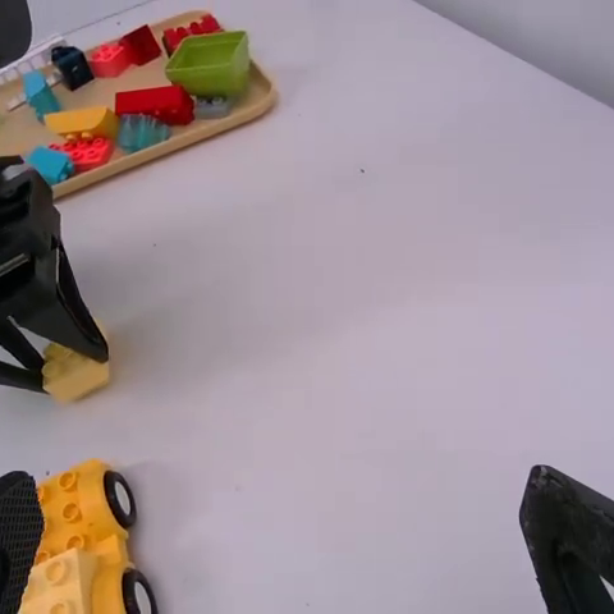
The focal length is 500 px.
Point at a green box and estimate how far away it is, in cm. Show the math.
Pixel: (210, 64)
Opposite edges: (165, 70), (250, 62)
Span in the image = sqrt((250 - 165)^2 + (70 - 62)^2) = 85 px
Actual span ≈ 7.6 cm
Distance = focal length * actual span / span in the image = 500 * 7.6 / 85 = 44.7 cm
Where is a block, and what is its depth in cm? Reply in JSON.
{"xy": [56, 166], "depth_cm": 41.8}
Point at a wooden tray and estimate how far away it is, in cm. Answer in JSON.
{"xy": [22, 133], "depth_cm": 51.9}
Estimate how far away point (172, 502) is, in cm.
24.5
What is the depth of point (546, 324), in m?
0.265
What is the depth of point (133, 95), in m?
0.445
